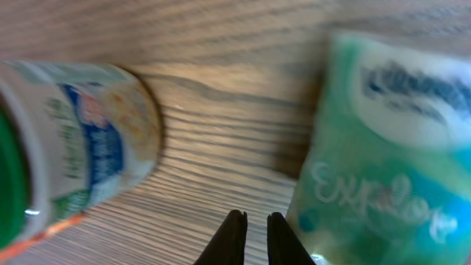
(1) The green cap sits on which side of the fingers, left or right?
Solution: left
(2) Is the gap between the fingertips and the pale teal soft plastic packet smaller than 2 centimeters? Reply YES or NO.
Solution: NO
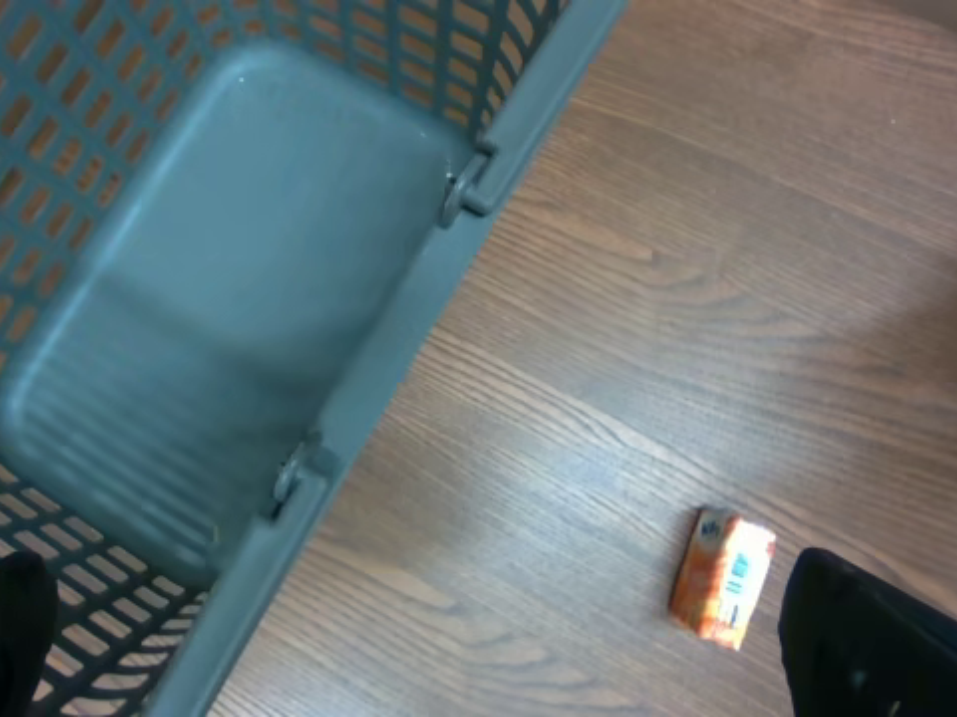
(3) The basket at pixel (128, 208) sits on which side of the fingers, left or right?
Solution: left
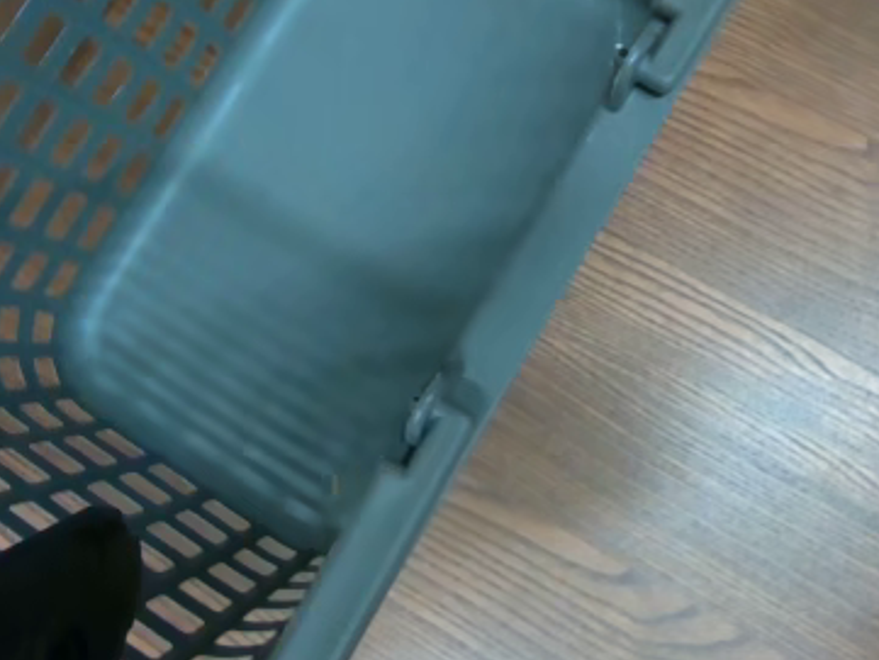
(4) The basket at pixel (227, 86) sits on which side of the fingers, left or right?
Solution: left
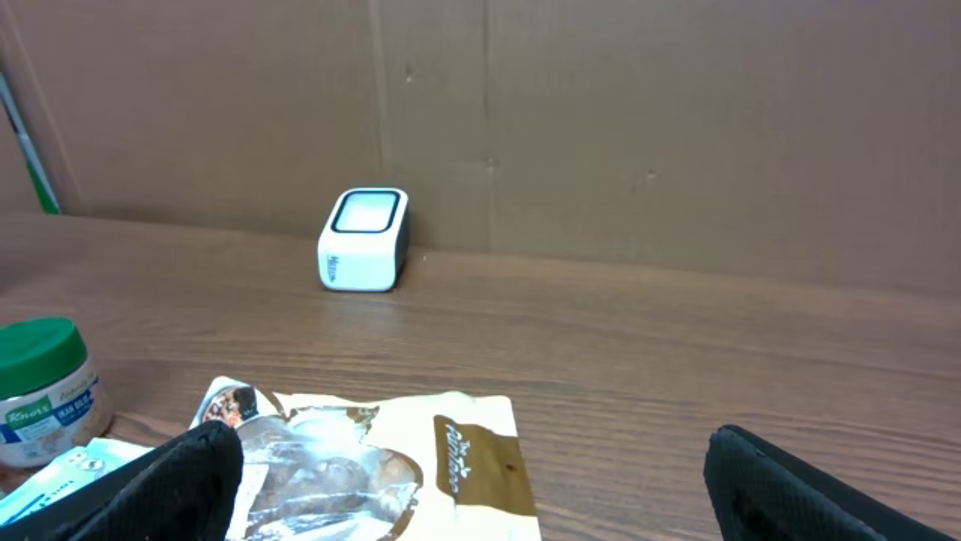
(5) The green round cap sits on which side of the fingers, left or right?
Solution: left
